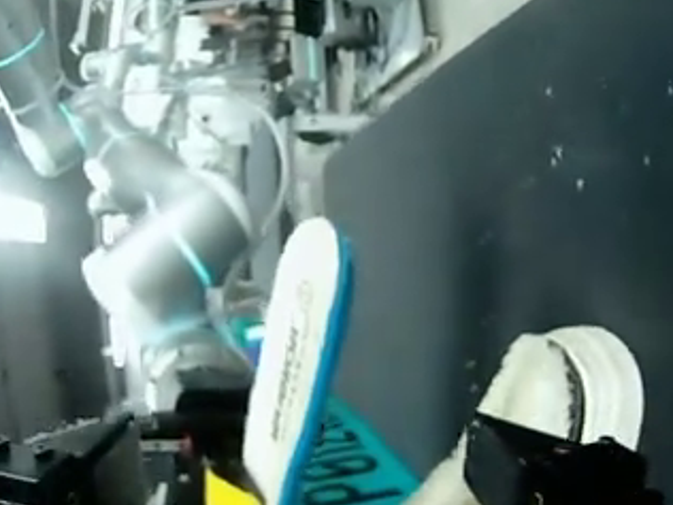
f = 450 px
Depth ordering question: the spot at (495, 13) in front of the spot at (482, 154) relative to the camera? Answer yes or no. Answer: No
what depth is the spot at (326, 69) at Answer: The spot at (326, 69) sits about 315.3 centimeters away.
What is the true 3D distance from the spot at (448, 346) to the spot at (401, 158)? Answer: Around 19.8 centimeters, point to point.
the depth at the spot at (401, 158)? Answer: Approximately 45.9 centimeters.
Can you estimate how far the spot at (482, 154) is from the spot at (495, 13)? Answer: They're about 128.6 centimeters apart.
